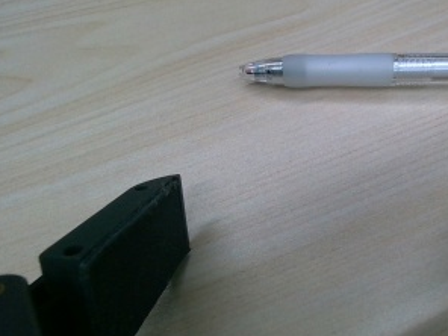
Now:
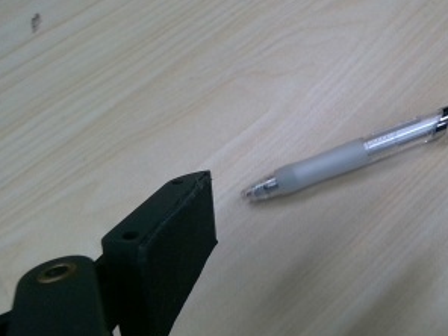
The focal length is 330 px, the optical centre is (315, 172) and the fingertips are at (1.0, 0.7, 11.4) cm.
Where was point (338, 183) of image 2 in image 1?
[350, 98]
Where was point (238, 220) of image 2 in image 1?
[227, 96]
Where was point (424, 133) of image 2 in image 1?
out of view
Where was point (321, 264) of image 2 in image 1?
[301, 166]
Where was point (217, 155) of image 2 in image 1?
[234, 33]
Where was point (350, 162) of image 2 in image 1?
[370, 77]
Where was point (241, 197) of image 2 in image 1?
[239, 73]
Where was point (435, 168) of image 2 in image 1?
out of view
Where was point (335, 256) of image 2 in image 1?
[319, 164]
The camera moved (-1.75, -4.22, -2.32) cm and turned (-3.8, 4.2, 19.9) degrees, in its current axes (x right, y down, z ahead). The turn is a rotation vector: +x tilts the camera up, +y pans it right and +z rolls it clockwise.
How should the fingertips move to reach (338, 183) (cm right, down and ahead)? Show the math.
In image 1: (350, 98)
Lens distortion: small
With the camera's turn undone = (350, 98) rotated by (3.8, -4.2, -19.9) degrees = (295, 72)
Shift in y = 72 - 183 = -111 px
Pixels from centre = 72 - 172 = -100 px
Depth = (focal length * move down - pixels from centre * move ahead) / shift = (330 * (-4.22) - (-100) * (-2.32)) / (-111) = (-1392.6 - 232) / (-111) = -1624.6 / (-111) = 14.6 cm
Right of the camera = (x - centre x) * depth / focal length = (338 - 315) * 14.6 / 330 = 1.0 cm
Down from the camera = (y - centre y) * depth / focal length = (183 - 172) * 14.6 / 330 = 0.5 cm
From the fingertips = (right, down, depth) - fingertips = (1.0, 0.5, 14.6) - (1.0, 0.7, 11.4) = (0.0, -0.2, 3.2) cm
Between the fingers? no
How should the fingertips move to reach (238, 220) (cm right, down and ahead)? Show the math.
In image 1: (227, 96)
Lens distortion: small
With the camera's turn undone = (227, 96) rotated by (3.8, -4.2, -19.9) degrees = (174, 111)
Shift in y = 111 - 220 = -109 px
Pixels from centre = 111 - 172 = -61 px
Depth = (focal length * move down - pixels from centre * move ahead) / shift = (330 * (-4.22) - (-61) * (-2.32)) / (-109) = (-1392.6 - 141.52) / (-109) = -1534.12 / (-109) = 14.1 cm
Right of the camera = (x - centre x) * depth / focal length = (238 - 315) * 14.1 / 330 = -3.3 cm
Down from the camera = (y - centre y) * depth / focal length = (220 - 172) * 14.1 / 330 = 2.1 cm
From the fingertips = (right, down, depth) - fingertips = (-3.3, 2.1, 14.1) - (1.0, 0.7, 11.4) = (-4.3, 1.4, 2.7) cm
Between the fingers? no
